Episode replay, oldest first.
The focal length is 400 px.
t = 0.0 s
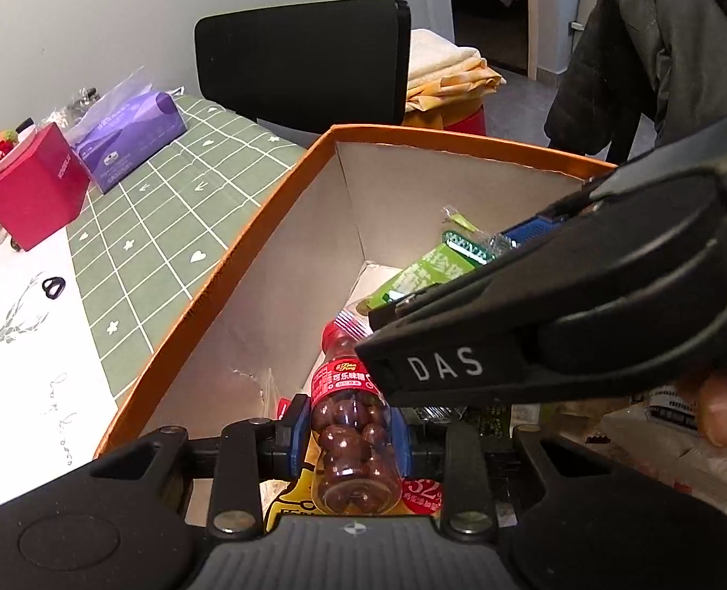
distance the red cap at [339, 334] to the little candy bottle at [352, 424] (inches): 1.9
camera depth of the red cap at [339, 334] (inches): 6.7
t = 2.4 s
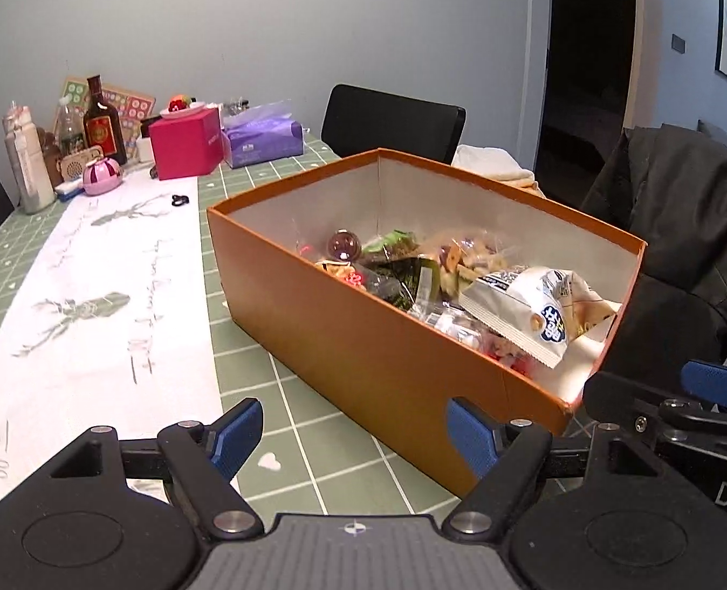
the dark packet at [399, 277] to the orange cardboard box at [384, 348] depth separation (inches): 6.4
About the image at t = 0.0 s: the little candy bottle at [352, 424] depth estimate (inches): 5.1
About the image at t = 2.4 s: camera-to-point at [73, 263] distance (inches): 18.5
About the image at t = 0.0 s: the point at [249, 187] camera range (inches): 15.0
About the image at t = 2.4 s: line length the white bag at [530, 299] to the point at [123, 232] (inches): 22.5
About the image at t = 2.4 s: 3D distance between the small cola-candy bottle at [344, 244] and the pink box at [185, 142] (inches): 19.7
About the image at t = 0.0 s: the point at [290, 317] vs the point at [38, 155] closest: point at [290, 317]
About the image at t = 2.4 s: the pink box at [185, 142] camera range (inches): 26.8
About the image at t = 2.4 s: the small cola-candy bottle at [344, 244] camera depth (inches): 15.1
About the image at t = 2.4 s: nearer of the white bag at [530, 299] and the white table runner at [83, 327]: white bag
